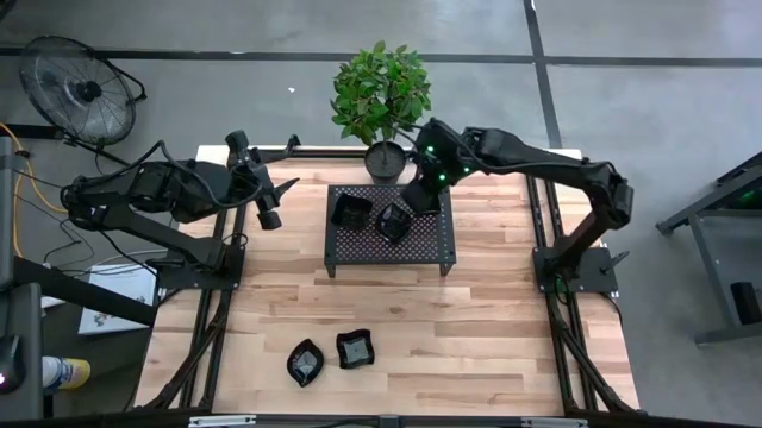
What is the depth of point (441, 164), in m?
0.766
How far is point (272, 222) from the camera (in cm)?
66.5
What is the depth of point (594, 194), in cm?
66.0
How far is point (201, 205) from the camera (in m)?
0.558
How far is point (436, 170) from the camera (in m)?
0.778
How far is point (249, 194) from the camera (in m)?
0.614
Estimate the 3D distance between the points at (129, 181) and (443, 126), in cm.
52.1
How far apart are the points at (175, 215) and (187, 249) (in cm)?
28.2
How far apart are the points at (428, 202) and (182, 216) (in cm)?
44.9
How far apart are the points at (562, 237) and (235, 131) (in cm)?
76.7
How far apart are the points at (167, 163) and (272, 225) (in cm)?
18.9
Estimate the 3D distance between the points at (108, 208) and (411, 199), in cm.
59.3
